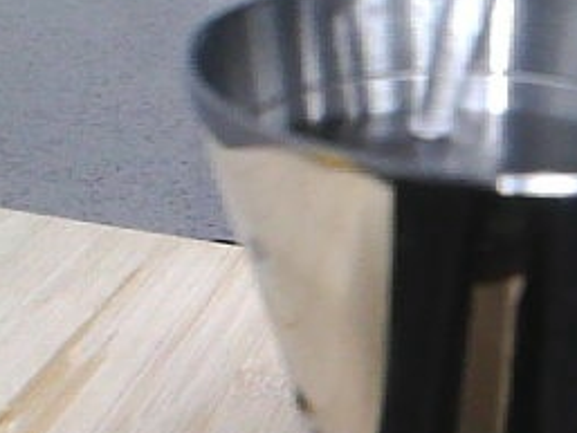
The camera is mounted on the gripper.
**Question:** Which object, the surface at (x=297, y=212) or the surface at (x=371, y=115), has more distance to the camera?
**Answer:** the surface at (x=371, y=115)

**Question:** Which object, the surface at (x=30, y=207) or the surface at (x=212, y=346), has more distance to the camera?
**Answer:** the surface at (x=30, y=207)

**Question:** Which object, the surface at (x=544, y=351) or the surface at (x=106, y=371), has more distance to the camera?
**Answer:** the surface at (x=106, y=371)

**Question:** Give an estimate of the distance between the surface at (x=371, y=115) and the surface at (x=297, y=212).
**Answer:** ~3.6 cm

